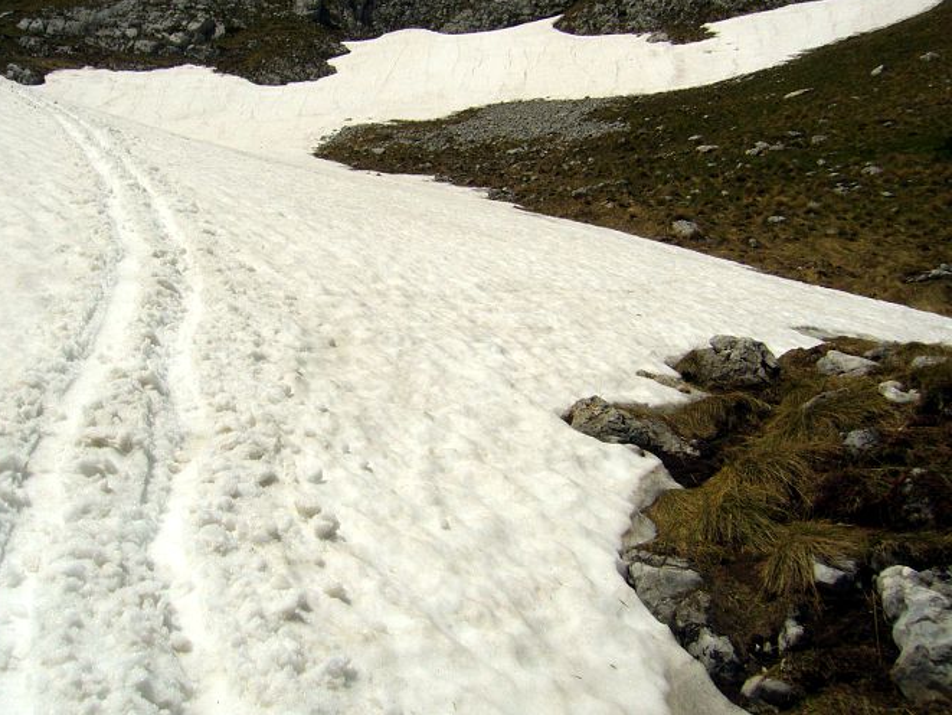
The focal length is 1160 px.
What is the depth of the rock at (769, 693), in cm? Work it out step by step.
Endpoints: (742, 686), (797, 699)
True span ~ 21.5 cm
Span in pixels = sqrt((797 - 742)**2 + (699 - 686)**2) = 57 px
Distance from the camera = focal length * true span / span in pixels = 1160 * 21.5 / 57 = 437.5 cm
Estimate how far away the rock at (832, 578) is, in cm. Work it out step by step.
Endpoints: (812, 576), (857, 576)
True span ~ 22.1 cm
Span in pixels = 857 - 812 = 45 px
Distance from the camera = focal length * true span / span in pixels = 1160 * 22.1 / 45 = 569.7 cm
